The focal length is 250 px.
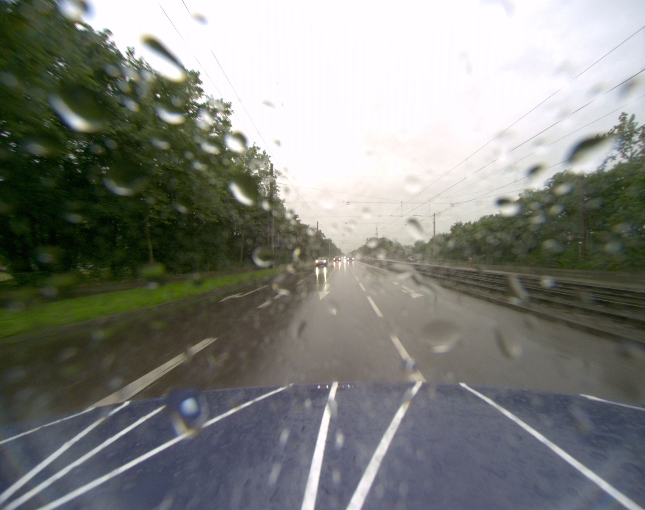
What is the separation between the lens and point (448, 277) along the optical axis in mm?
16369

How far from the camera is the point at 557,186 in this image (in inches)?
1222

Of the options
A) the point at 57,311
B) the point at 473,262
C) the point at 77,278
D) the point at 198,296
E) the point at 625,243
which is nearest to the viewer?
the point at 57,311

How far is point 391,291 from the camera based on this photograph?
10.9 metres

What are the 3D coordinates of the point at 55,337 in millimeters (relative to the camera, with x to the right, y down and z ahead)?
(-6192, 1927, 6121)

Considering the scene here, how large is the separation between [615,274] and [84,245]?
4258 centimetres

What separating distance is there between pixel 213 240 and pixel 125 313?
1816 cm

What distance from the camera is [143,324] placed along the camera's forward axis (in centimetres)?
824

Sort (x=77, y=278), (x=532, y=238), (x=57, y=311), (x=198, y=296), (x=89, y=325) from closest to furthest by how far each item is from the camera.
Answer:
(x=89, y=325), (x=57, y=311), (x=198, y=296), (x=77, y=278), (x=532, y=238)

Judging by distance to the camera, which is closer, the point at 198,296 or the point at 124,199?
the point at 198,296

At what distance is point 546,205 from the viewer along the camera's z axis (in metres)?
29.0

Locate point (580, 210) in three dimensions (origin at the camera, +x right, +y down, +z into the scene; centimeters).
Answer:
(2900, -495, 2632)

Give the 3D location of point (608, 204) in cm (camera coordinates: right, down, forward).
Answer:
(2946, -517, 2393)

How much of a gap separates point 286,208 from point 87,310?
79.2 ft

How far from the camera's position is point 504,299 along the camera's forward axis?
8.49m

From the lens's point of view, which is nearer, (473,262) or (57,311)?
(57,311)

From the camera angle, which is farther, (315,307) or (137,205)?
(137,205)

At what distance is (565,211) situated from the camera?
29068mm

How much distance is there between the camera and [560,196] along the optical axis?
28001 millimetres

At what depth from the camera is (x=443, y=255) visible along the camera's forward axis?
56512 millimetres

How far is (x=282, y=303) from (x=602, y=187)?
3725 cm

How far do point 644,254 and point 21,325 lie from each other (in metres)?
37.0

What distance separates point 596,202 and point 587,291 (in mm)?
24722
